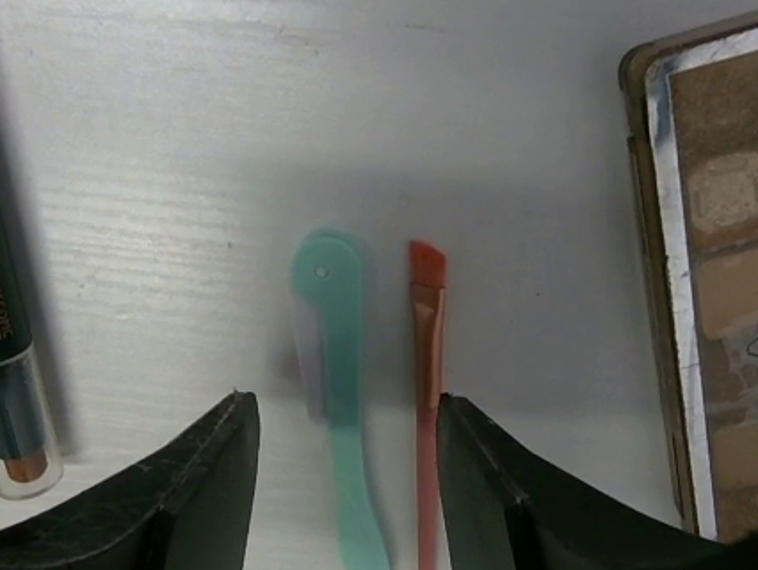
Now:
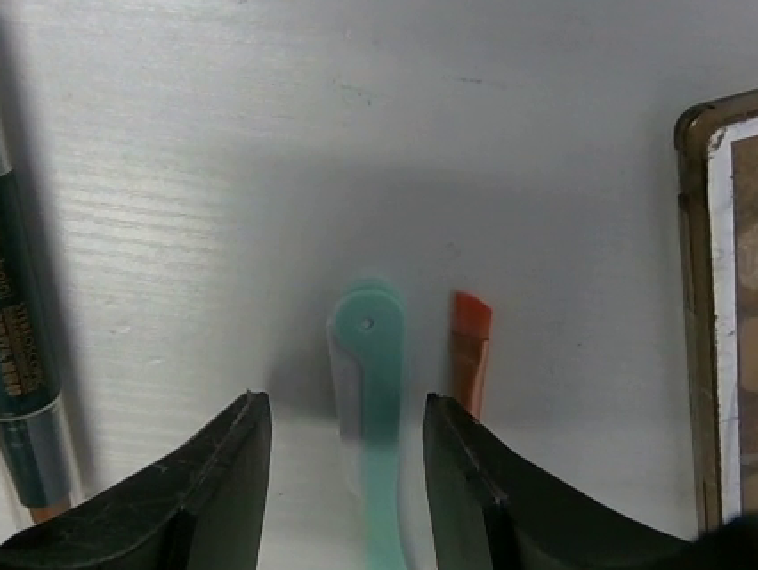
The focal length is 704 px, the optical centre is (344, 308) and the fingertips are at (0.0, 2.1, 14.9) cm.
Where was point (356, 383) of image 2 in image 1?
[315, 331]
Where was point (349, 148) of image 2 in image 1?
[298, 98]
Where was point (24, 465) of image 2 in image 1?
out of view
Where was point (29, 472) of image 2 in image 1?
[0, 422]
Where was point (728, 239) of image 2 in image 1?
[673, 176]
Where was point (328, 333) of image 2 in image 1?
[285, 283]
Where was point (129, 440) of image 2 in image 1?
[101, 397]
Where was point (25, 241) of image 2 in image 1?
out of view
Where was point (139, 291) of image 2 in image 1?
[105, 245]
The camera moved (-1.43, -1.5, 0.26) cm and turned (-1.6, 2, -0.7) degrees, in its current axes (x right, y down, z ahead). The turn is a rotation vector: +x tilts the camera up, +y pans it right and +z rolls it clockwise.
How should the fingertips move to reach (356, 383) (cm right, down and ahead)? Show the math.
Same point in image 1: (315, 331)
Lens distortion: small
Corrected for the turn = (315, 331) rotated by (1.6, -2, 0.7) degrees = (290, 311)
Shift in y = 311 - 383 = -72 px
Pixels from centre = 311 - 308 = 3 px
Depth = (focal length * move down - pixels from centre * move ahead) / shift = (704 * (-1.5) - 3 * 0.26) / (-72) = (-1056 - 0.78) / (-72) = -1056.78 / (-72) = 14.7 cm
Right of the camera = (x - centre x) * depth / focal length = (356 - 344) * 14.7 / 704 = 0.3 cm
Down from the camera = (y - centre y) * depth / focal length = (383 - 308) * 14.7 / 704 = 1.6 cm
From the fingertips = (right, down, depth) - fingertips = (0.3, 1.6, 14.7) - (0.0, 2.1, 14.9) = (0.3, -0.5, -0.2) cm
Would the fingertips close on that exact spot? yes
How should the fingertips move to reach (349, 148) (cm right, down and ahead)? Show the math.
Same point in image 1: (298, 98)
Lens distortion: small
Corrected for the turn = (298, 98) rotated by (1.6, -2, 0.7) degrees = (275, 75)
Shift in x = 275 - 349 = -74 px
Pixels from centre = 275 - 344 = -69 px
Depth = (focal length * move right - pixels from centre * move ahead) / shift = (704 * (-1.43) - (-69) * 0.26) / (-74) = (-1006.72 - (-17.94)) / (-74) = -988.78 / (-74) = 13.4 cm
Right of the camera = (x - centre x) * depth / focal length = (349 - 344) * 13.4 / 704 = 0.1 cm
Down from the camera = (y - centre y) * depth / focal length = (148 - 308) * 13.4 / 704 = -3.0 cm
From the fingertips = (right, down, depth) - fingertips = (0.1, -3.0, 13.4) - (0.0, 2.1, 14.9) = (0.1, -5.1, -1.5) cm
Would the fingertips close on that exact spot? no
